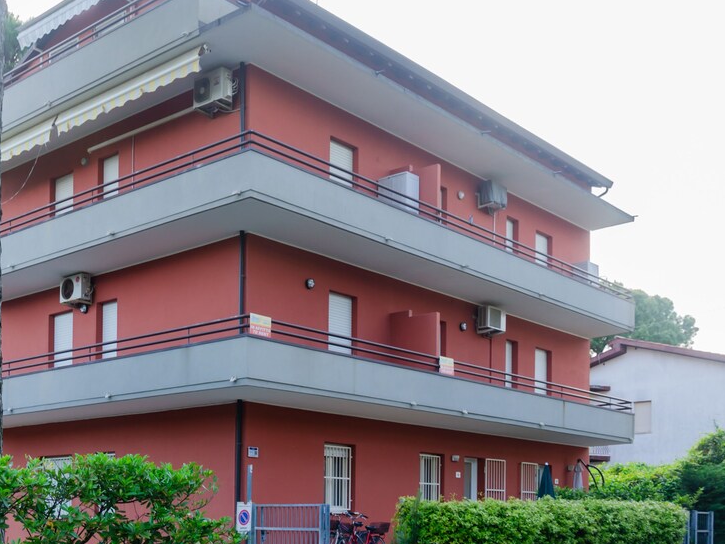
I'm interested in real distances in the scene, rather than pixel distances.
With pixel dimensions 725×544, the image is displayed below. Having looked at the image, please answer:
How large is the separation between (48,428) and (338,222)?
9.12 meters

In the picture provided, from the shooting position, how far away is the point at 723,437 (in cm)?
3381

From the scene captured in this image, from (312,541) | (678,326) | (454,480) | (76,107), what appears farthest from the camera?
(678,326)

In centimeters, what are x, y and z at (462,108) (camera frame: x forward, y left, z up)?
(2718, -256, 422)

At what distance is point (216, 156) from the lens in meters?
21.4

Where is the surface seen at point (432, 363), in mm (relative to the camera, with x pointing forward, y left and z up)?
(24797, -1636, -2155)

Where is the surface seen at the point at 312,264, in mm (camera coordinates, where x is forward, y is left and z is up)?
(22910, 1101, 165)

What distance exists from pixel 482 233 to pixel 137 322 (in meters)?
10.5

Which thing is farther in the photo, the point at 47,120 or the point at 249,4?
the point at 47,120

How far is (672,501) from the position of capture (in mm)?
26234

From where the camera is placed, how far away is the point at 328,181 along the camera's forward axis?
21165 millimetres

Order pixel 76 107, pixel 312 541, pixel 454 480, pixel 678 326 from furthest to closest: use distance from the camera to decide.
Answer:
pixel 678 326 > pixel 454 480 > pixel 76 107 > pixel 312 541

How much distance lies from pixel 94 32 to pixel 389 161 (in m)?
7.82

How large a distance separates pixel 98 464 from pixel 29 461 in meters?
0.82

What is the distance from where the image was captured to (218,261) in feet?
70.7

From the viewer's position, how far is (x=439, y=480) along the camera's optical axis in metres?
26.5

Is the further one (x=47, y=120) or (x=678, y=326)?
(x=678, y=326)

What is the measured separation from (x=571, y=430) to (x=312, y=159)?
12.3 metres

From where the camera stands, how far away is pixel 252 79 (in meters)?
21.6

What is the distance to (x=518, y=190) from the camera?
102ft

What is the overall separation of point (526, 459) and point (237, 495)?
1274 centimetres

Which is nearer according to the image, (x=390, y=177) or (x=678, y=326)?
(x=390, y=177)

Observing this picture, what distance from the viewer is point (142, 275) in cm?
2321
